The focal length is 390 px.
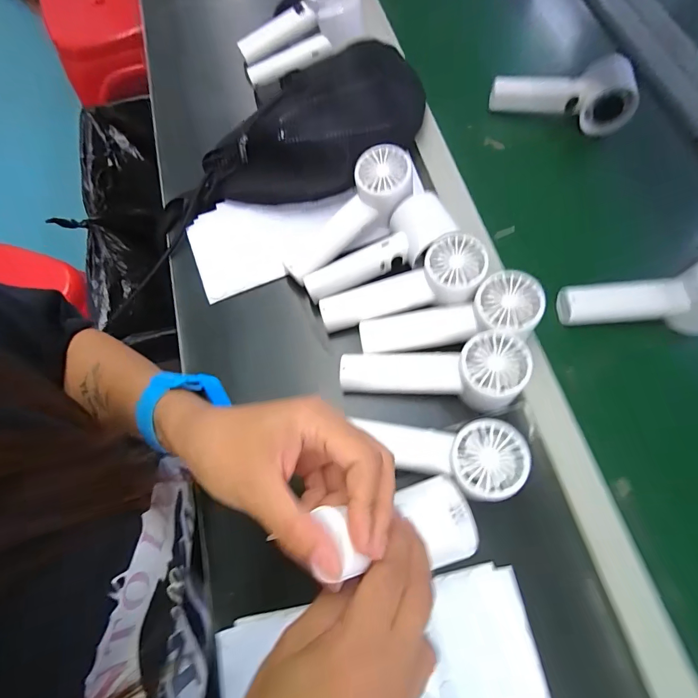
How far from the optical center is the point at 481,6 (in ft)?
2.797

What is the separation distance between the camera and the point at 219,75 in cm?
63.1

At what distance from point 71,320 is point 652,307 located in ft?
1.641

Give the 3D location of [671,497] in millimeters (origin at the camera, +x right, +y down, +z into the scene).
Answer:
(319, 147, 382)

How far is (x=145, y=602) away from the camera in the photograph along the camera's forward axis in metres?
0.208

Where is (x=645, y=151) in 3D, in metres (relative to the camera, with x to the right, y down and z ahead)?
(0.358, -0.239, 0.467)

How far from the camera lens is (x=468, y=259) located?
0.337 meters

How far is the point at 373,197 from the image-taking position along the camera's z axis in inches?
14.42

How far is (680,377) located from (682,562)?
0.179m

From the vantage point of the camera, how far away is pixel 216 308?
1.315 feet

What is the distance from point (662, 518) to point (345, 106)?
20.91 inches

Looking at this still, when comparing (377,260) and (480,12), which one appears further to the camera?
(480,12)

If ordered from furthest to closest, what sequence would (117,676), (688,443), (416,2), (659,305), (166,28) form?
(416,2)
(166,28)
(688,443)
(659,305)
(117,676)

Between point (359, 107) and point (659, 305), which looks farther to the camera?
point (359, 107)

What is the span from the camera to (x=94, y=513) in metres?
0.196

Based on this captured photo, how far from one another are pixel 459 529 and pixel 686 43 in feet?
2.332

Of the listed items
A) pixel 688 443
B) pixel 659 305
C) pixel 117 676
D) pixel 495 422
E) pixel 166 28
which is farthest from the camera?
pixel 166 28

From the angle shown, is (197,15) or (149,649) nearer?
(149,649)

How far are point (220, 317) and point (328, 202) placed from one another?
16.7 centimetres

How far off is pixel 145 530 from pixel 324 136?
38.6 centimetres

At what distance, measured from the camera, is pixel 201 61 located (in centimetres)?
61.9

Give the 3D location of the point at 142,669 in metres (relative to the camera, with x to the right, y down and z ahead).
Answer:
(-0.105, 0.163, 0.196)

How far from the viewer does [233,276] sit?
0.404 m
